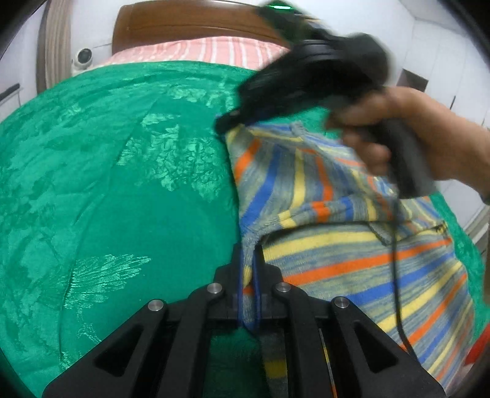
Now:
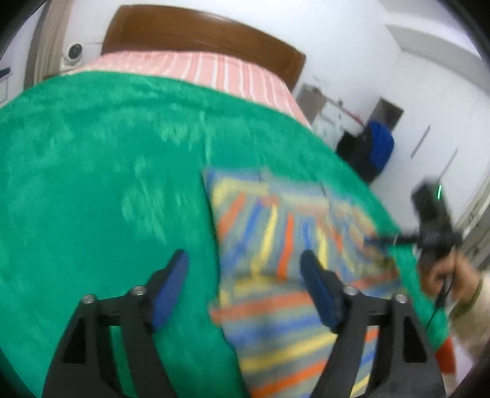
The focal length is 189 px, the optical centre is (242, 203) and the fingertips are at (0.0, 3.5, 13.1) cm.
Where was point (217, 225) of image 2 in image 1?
[234, 171]
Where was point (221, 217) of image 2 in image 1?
[238, 159]
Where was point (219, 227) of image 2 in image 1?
[236, 172]
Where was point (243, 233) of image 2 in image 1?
[266, 176]
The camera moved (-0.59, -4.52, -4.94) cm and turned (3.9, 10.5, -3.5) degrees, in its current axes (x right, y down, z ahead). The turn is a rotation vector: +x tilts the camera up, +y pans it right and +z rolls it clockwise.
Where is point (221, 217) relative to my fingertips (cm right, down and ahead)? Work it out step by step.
Match in image 1: (238, 159)
Lens distortion: small
With the camera's turn undone = (238, 159) rotated by (-3.9, -10.5, 3.5) degrees = (205, 170)
Disparity in y = 170 − 217 = -47 px
Pixels from centre = 170 − 203 = -33 px
Depth = (focal length × move down − pixels from centre × move ahead) ÷ disparity = (189 × (-4.52) − (-33) × (-4.94)) ÷ (-47) = (-854.28 − 163.02) ÷ (-47) = -1017.3 ÷ (-47) = 21.6 cm
Right of the camera = (x − centre x) × depth ÷ focal length = (221 − 242) × 21.6 ÷ 189 = -2.4 cm
Down from the camera = (y − centre y) × depth ÷ focal length = (217 − 203) × 21.6 ÷ 189 = 1.6 cm
From the fingertips = (right, down, depth) − fingertips = (-2.4, 1.6, 21.6) − (0.0, 3.5, 13.1) = (-2.4, -1.9, 8.5) cm
Between the fingers? no
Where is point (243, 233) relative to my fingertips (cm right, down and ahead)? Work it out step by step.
Match in image 1: (266, 176)
Lens distortion: small
With the camera's turn undone = (266, 176) rotated by (-3.9, -10.5, 3.5) degrees = (232, 190)
Disparity in y = 190 − 233 = -43 px
Pixels from centre = 190 − 203 = -13 px
Depth = (focal length × move down − pixels from centre × move ahead) ÷ disparity = (189 × (-4.52) − (-13) × (-4.94)) ÷ (-43) = (-854.28 − 64.22) ÷ (-43) = -918.5 ÷ (-43) = 21.4 cm
Right of the camera = (x − centre x) × depth ÷ focal length = (243 − 242) × 21.4 ÷ 189 = 0.1 cm
Down from the camera = (y − centre y) × depth ÷ focal length = (233 − 203) × 21.4 ÷ 189 = 3.4 cm
From the fingertips = (right, down, depth) − fingertips = (0.1, 3.4, 21.4) − (0.0, 3.5, 13.1) = (0.1, -0.1, 8.3) cm
Between the fingers? no
